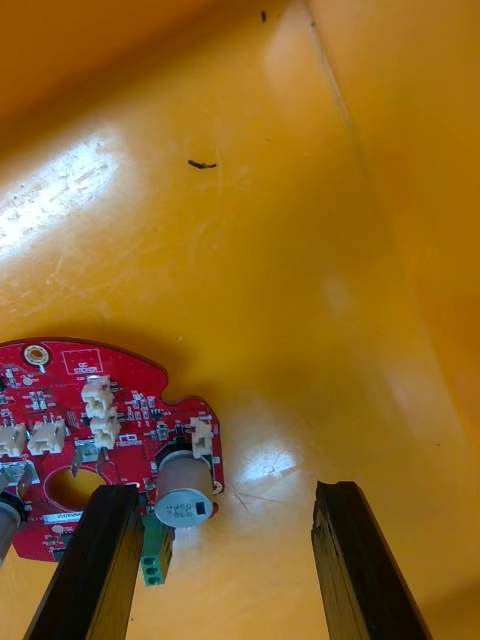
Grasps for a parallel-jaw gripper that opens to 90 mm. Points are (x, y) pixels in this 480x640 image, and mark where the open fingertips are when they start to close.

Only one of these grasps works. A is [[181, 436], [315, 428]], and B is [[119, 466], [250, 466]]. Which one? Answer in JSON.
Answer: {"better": "B", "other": "slips"}

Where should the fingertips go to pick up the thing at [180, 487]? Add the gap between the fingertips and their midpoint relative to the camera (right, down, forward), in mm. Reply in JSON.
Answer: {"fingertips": [[118, 467], [249, 458]], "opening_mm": 39, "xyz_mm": [-13, 45, 116]}

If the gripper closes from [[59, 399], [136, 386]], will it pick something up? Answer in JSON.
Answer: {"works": true}

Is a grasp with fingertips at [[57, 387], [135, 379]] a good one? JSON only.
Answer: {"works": true}

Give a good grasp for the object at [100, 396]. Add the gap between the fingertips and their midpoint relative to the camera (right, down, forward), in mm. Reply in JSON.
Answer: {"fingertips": [[74, 361], [111, 452]], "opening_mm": 32, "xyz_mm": [-37, 27, 108]}

